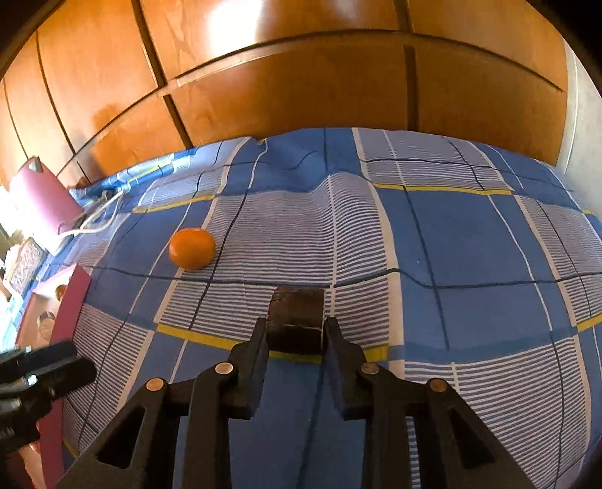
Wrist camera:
### closer one? the loose orange located at column 192, row 248 / the point at column 145, row 246
Options: the loose orange located at column 192, row 248 | the point at column 145, row 246
the loose orange located at column 192, row 248

### Work out which of the point at column 299, row 109 and the point at column 288, row 211 is closer to the camera.
Options: the point at column 299, row 109 | the point at column 288, row 211
the point at column 288, row 211

### Length of the straight line joining the point at column 145, row 246 and the loose orange located at column 192, row 248?
Options: 4.3 inches | 8.5 inches
4.3 inches

